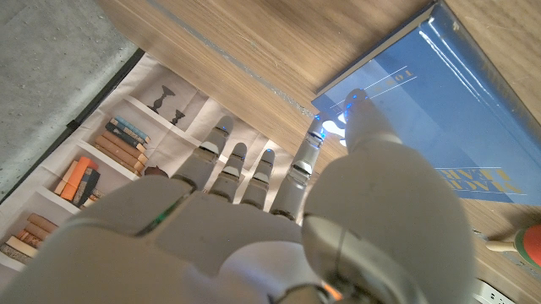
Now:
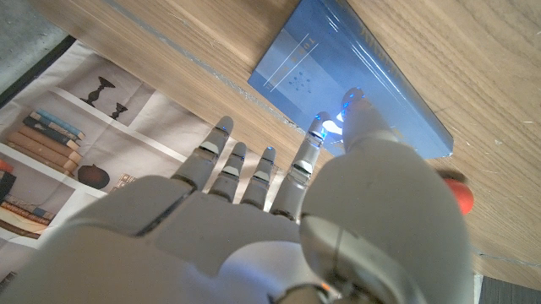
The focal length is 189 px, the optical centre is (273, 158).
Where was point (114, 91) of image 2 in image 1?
[174, 99]
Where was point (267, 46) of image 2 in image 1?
[341, 69]
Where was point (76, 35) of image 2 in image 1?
[144, 47]
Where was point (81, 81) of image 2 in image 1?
[148, 90]
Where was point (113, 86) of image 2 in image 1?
[173, 94]
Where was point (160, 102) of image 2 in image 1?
[212, 109]
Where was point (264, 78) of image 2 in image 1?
[332, 101]
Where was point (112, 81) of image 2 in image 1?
[173, 89]
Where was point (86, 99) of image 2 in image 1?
[152, 106]
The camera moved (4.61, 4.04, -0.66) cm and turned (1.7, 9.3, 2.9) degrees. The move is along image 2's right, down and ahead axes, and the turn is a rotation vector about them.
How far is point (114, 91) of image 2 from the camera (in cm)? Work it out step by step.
Same point in image 1: (174, 99)
Lens distortion: small
Corrected for the turn = (174, 99) rotated by (-1.7, -9.3, -2.9) degrees = (129, 105)
Shift in x = 129 − 114 = 15 px
Pixels from centre = 129 − 273 = -144 px
Depth = (focal length × move right − pixels from centre × move ahead) ÷ shift = (189 × 4.61 − (-144) × (-0.66)) ÷ 15 = (871.29 − 95.04) ÷ 15 = 776.25 ÷ 15 = 51.8 cm
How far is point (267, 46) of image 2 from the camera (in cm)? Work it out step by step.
Same point in image 1: (341, 69)
Lens distortion: small, but non-square pixels can throw off triangulation
Depth ≈ 24.6 cm
